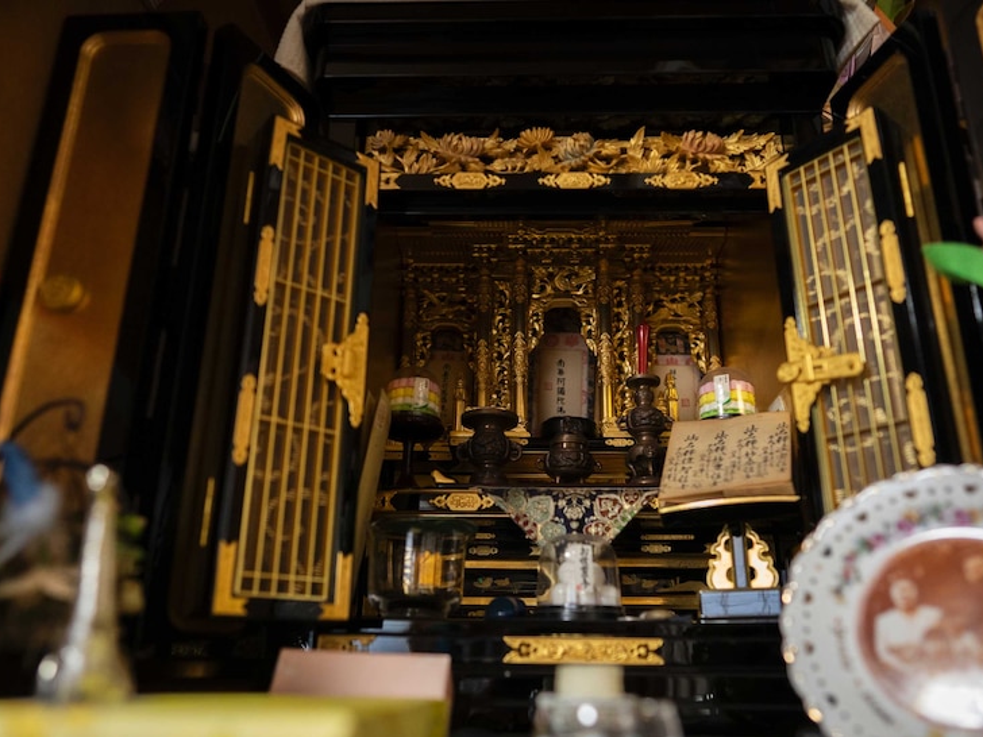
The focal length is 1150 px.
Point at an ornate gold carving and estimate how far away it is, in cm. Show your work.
Position in the image: (571, 155)
Endpoints: (365, 151), (778, 151)
Size in pixels = 778 - 365 = 413 px
True size: about 39.8 cm
Distance = focal length * true size / size in pixels = 1150 * 39.8 / 413 = 110.8 cm
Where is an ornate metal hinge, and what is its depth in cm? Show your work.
Position in the image: (812, 370)
Endpoints: (801, 429), (816, 346)
Size in pixels = sqrt((816 - 801)^2 + (429 - 346)^2) = 84 px
True size: about 6.6 cm
Distance = focal length * true size / size in pixels = 1150 * 6.6 / 84 = 90.4 cm
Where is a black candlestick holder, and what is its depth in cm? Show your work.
Position in the image: (646, 431)
Endpoints: (644, 374), (646, 483)
Size in pixels = sqrt((646 - 644)^2 + (483 - 374)^2) = 109 px
True size: about 11.2 cm
Distance = focal length * true size / size in pixels = 1150 * 11.2 / 109 = 118.2 cm
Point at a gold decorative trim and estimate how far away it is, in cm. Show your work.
Position in the image: (582, 649)
Endpoints: (509, 649), (658, 651)
Size in pixels = sqrt((658 - 509)^2 + (651 - 649)^2) = 149 px
True size: about 10.4 cm
Distance = focal length * true size / size in pixels = 1150 * 10.4 / 149 = 80.3 cm
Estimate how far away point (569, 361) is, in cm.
139.5
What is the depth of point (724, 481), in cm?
93.5
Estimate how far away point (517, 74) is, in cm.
107.8
